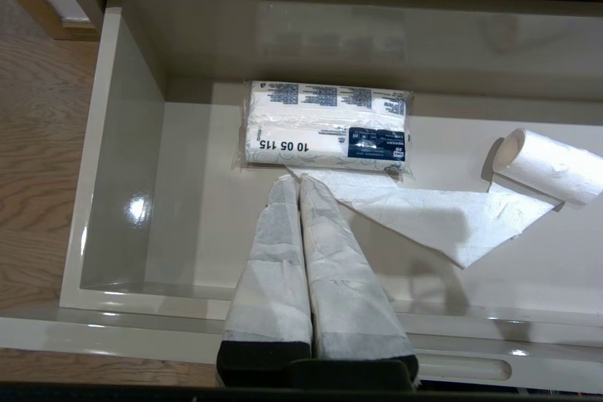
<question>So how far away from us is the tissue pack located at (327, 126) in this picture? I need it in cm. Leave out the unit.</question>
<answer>43.6</answer>
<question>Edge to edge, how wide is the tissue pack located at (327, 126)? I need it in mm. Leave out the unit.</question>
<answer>103</answer>
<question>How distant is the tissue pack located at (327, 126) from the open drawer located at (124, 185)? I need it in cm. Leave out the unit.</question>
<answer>23.8</answer>
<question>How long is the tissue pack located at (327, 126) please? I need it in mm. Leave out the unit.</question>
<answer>198</answer>
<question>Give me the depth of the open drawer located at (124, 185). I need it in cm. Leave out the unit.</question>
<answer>37.3</answer>
